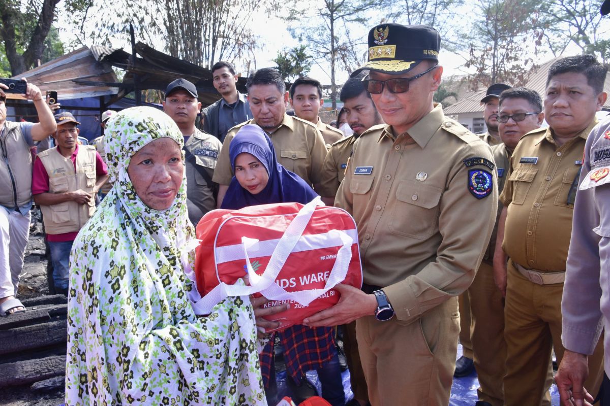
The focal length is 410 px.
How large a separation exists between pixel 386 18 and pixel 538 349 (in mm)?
25598

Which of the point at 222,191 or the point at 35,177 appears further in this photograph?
the point at 35,177

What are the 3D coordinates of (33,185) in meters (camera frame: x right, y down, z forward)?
(-3.39, -0.22, 5.08)

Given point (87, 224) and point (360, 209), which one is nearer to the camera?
point (87, 224)

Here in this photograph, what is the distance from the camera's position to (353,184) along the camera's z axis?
2.34 meters

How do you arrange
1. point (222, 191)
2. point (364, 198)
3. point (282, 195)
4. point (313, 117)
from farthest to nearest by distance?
1. point (313, 117)
2. point (222, 191)
3. point (282, 195)
4. point (364, 198)

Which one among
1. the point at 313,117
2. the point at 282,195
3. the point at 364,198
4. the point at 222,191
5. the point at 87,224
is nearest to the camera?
the point at 87,224

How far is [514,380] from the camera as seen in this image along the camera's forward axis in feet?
9.48

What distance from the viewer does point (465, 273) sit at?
6.18 ft

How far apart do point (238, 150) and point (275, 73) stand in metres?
1.32

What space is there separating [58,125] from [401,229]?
5011 millimetres

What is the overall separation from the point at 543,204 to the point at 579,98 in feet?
2.41

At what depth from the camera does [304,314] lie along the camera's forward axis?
1797 mm

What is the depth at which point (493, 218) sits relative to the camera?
6.17 ft

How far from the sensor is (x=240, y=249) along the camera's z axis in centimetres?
168

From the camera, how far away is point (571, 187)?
8.30ft

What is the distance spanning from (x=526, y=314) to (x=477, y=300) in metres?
0.69

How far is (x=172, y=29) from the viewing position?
49.5 ft

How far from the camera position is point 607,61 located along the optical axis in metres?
25.0

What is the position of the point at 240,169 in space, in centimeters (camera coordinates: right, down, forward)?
(-44, -23, 279)

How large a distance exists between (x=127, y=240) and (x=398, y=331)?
1342 mm

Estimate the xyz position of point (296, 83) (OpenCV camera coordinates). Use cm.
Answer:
(-11, -147, 504)

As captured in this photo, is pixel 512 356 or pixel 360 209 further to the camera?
pixel 512 356
